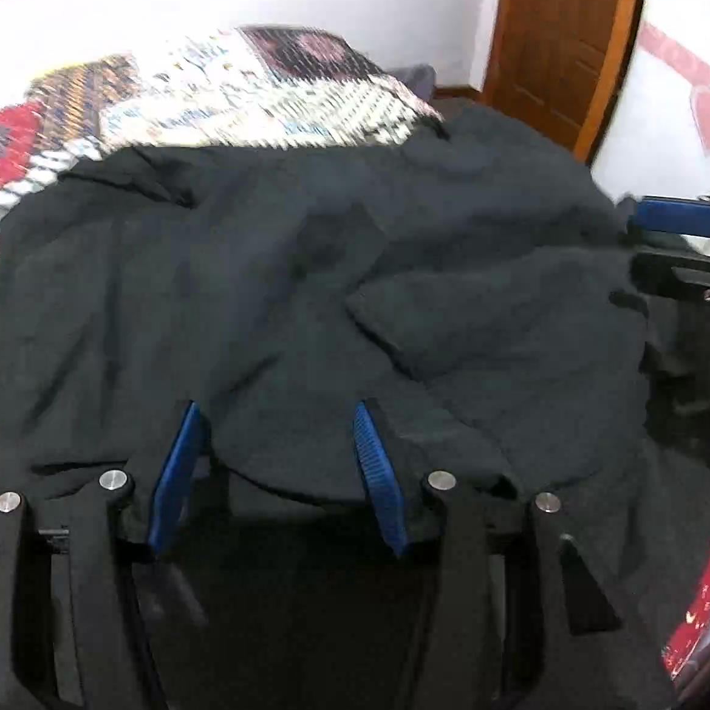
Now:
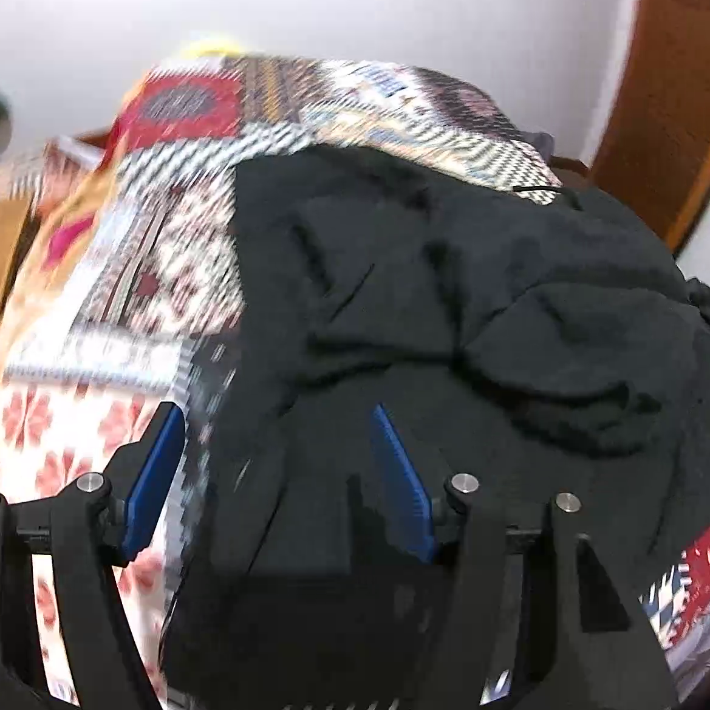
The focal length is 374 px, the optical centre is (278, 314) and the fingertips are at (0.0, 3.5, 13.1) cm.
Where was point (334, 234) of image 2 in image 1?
[56, 287]
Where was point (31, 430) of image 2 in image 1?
out of view
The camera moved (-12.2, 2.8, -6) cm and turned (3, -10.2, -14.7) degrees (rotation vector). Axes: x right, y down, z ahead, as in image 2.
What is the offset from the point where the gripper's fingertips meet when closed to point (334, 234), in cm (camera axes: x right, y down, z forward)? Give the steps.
In image 1: (56, 287)
Lens distortion: too large to triangulate
Depth ≈ 26.0 cm
Right of the camera ≈ 4.0 cm
Down from the camera ≈ -5.7 cm
From the fingertips = (right, down, depth) - fingertips = (4.0, -5.7, 26.0) - (0.0, 3.5, 13.1) = (4.0, -9.2, 12.9) cm
Is that point where the fingertips would close? no
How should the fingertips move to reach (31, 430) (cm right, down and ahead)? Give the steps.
In image 1: out of view, so can't triangulate
Depth ≈ 18.4 cm
Right of the camera ≈ -15.1 cm
Down from the camera ≈ 7.1 cm
From the fingertips = (right, down, depth) - fingertips = (-15.1, 7.1, 18.4) - (0.0, 3.5, 13.1) = (-15.1, 3.6, 5.3) cm
Is that point where the fingertips would close? no
